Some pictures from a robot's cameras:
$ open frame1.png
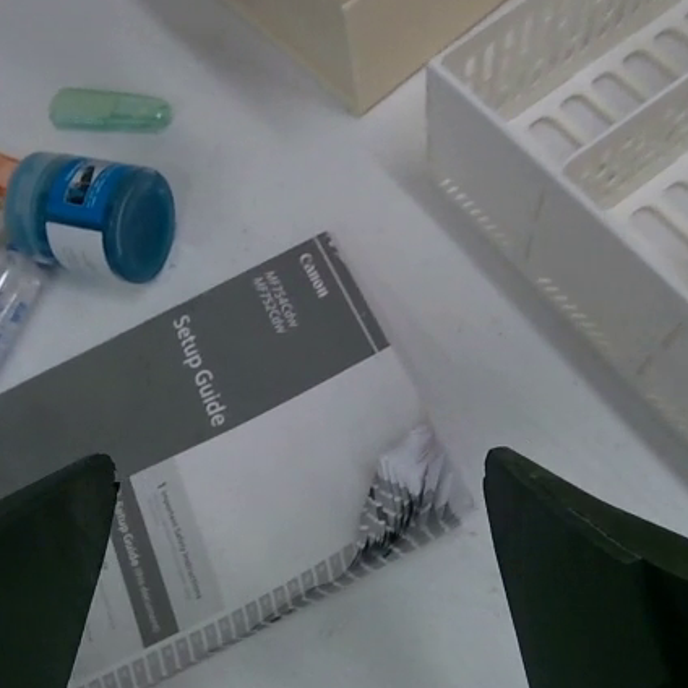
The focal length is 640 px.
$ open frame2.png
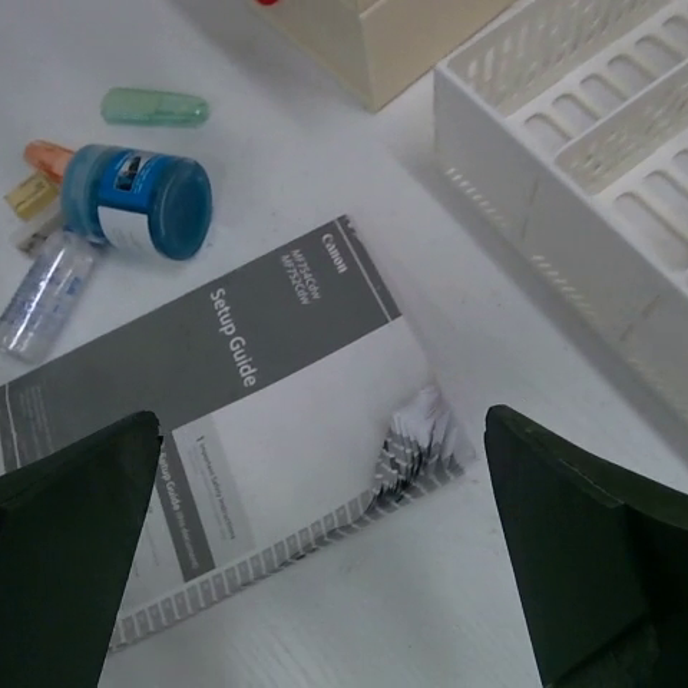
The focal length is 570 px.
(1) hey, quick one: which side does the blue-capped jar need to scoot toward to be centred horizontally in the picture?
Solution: right
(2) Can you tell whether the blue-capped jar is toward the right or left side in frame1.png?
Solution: left
